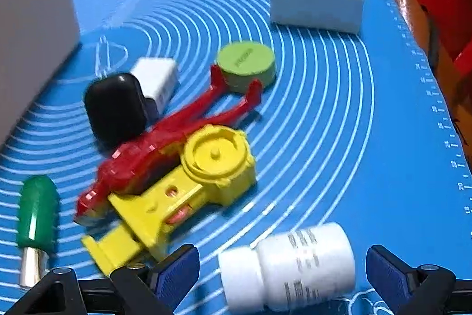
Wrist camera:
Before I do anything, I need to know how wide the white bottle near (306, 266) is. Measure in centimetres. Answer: about 3.5 cm
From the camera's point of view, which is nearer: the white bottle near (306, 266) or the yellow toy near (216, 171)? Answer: the white bottle
